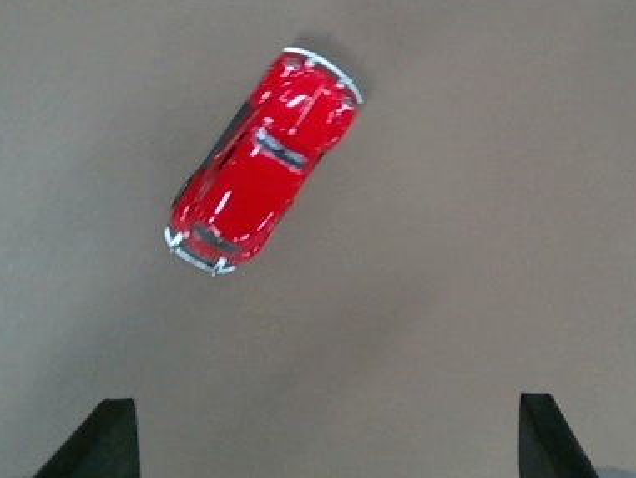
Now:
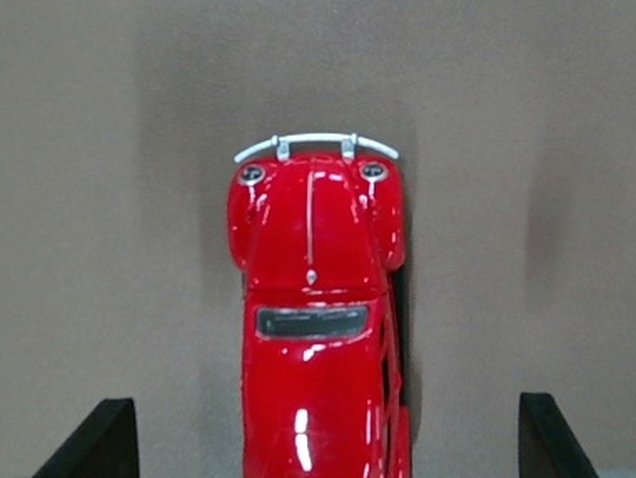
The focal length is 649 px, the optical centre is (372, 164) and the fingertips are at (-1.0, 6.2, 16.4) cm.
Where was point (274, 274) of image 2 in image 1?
[275, 119]
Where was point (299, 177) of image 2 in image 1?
[313, 83]
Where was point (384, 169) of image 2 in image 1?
[352, 105]
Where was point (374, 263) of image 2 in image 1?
[321, 144]
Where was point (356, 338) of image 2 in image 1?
[293, 171]
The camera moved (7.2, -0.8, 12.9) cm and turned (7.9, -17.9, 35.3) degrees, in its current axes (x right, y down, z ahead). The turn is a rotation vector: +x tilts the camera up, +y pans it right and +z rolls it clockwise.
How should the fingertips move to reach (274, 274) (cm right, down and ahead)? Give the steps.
Same point in image 1: (275, 119)
Lens distortion: small
With the camera's turn undone = (275, 119) rotated by (-7.9, 17.9, -35.3) degrees = (486, 207)
Shift in x = 486 - 274 = 212 px
Pixels from centre = 486 - 372 = 114 px
Depth = (focal length * move right - pixels from centre * move ahead) / shift = (649 * 7.2 - 114 * 12.9) / 212 = (4672.8 - 1470.6) / 212 = 3202.2 / 212 = 15.1 cm
Right of the camera = (x - centre x) * depth / focal length = (274 - 372) * 15.1 / 649 = -2.3 cm
Down from the camera = (y - centre y) * depth / focal length = (274 - 164) * 15.1 / 649 = 2.6 cm
Offset = (right, down, depth) - fingertips = (-2.3, 2.6, 15.1) - (-1.0, 6.2, 16.4) = (-1.3, -3.6, -1.3) cm
Is that point where the fingertips would close? no
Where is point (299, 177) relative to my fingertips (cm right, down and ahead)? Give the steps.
Same point in image 1: (313, 83)
Lens distortion: small
With the camera's turn undone = (313, 83) rotated by (-7.9, 17.9, -35.3) degrees = (496, 155)
Shift in x = 496 - 299 = 197 px
Pixels from centre = 496 - 372 = 124 px
Depth = (focal length * move right - pixels from centre * move ahead) / shift = (649 * 7.2 - 124 * 12.9) / 197 = (4672.8 - 1599.6) / 197 = 3073.2 / 197 = 15.6 cm
Right of the camera = (x - centre x) * depth / focal length = (299 - 372) * 15.6 / 649 = -1.8 cm
Down from the camera = (y - centre y) * depth / focal length = (177 - 164) * 15.6 / 649 = 0.3 cm
Offset = (right, down, depth) - fingertips = (-1.8, 0.3, 15.6) - (-1.0, 6.2, 16.4) = (-0.8, -5.9, -0.8) cm
Is that point where the fingertips would close? no
